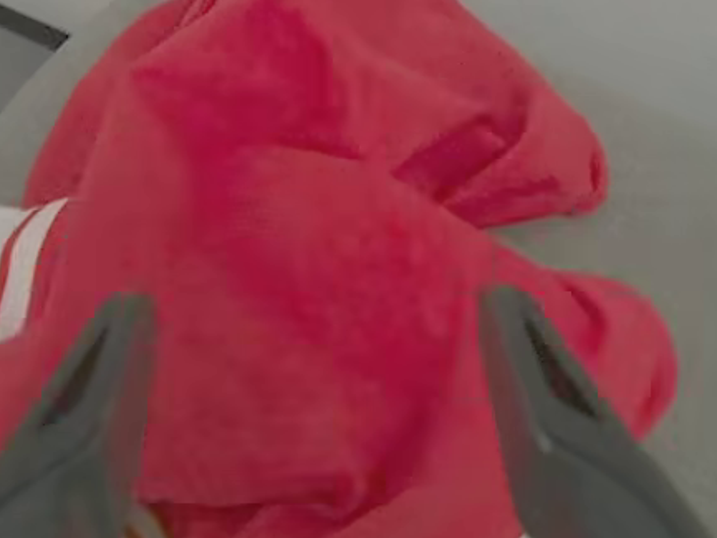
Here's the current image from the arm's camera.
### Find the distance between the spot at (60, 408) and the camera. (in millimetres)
about 85 mm

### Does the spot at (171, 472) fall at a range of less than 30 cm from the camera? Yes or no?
yes

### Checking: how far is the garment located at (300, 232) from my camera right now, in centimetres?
about 21.4 cm

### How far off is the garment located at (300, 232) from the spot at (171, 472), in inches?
about 2.7 in

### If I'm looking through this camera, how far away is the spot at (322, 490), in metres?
about 0.193 m

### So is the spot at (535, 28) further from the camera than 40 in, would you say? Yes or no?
no

